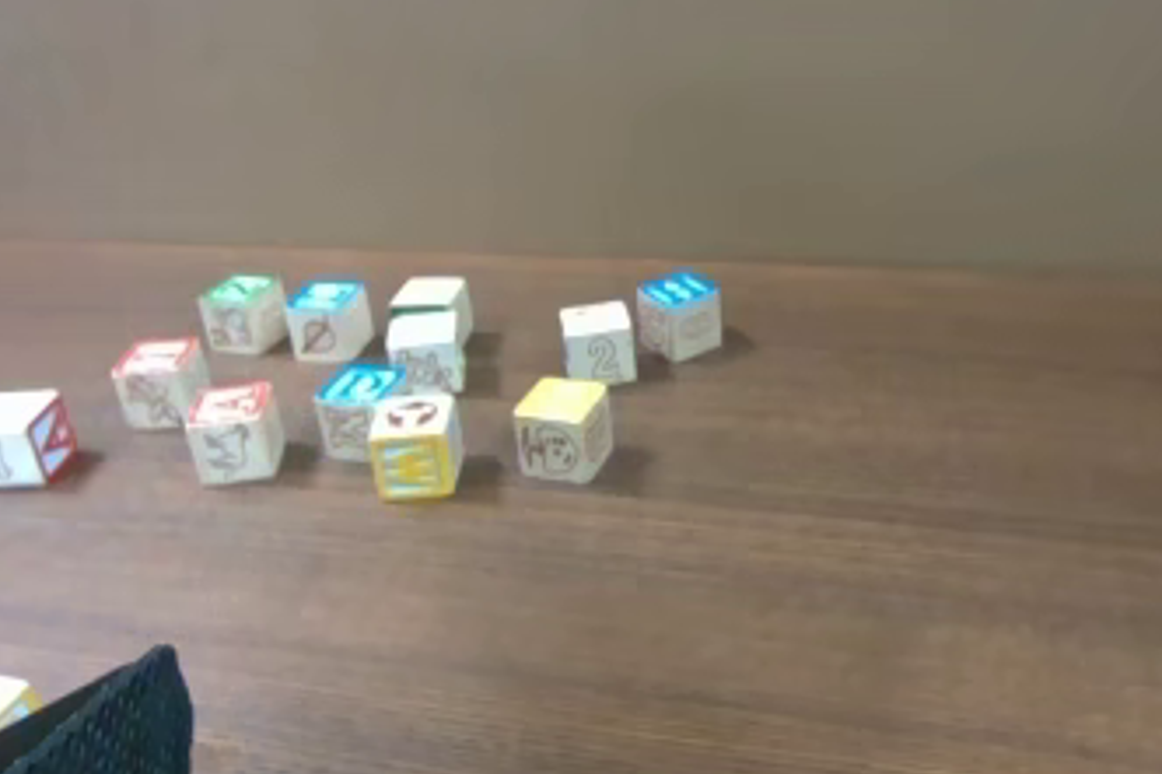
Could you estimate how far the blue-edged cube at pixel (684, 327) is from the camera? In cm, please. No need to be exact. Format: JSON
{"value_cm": 54}
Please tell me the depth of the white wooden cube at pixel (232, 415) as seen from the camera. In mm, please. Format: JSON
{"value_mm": 460}
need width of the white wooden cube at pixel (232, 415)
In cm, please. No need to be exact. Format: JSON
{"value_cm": 4}
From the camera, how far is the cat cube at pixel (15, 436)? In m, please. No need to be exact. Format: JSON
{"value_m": 0.46}
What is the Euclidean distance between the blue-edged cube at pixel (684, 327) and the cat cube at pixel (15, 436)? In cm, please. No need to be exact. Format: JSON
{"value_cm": 28}
